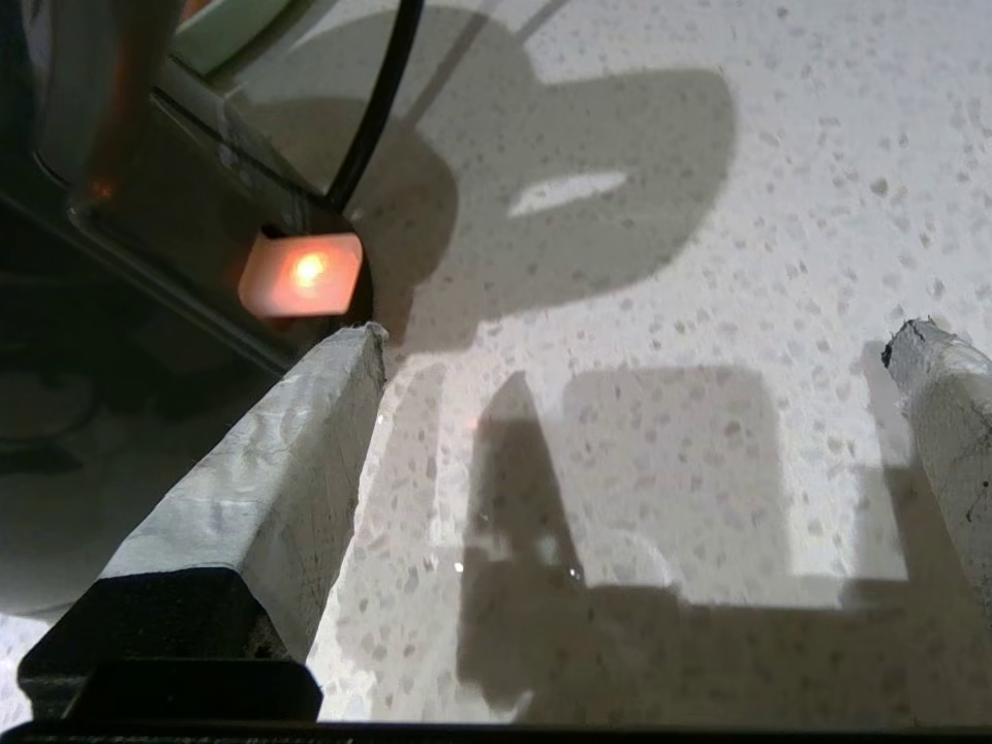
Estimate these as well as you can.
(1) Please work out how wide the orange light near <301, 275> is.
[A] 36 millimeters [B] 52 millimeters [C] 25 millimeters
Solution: [C]
